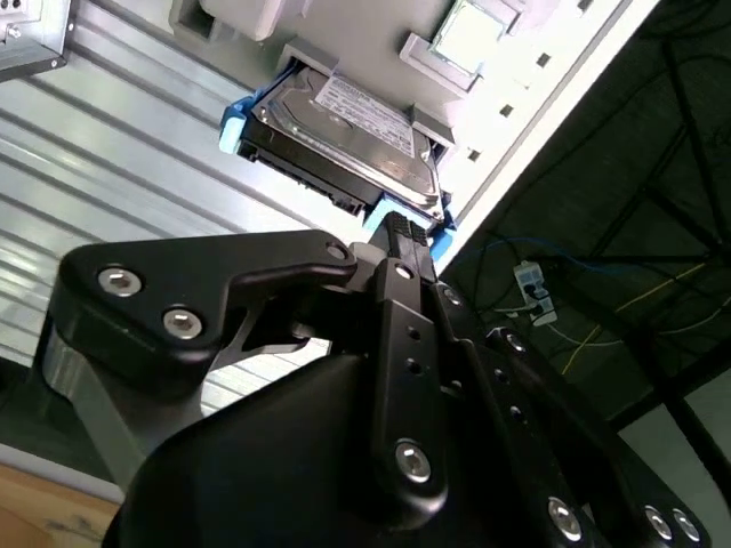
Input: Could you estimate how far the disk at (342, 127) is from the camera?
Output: 22.5 centimetres
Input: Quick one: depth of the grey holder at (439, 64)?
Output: 30.3 centimetres
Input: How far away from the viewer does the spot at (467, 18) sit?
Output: 28.5 centimetres
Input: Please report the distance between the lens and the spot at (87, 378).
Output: 7.1 centimetres
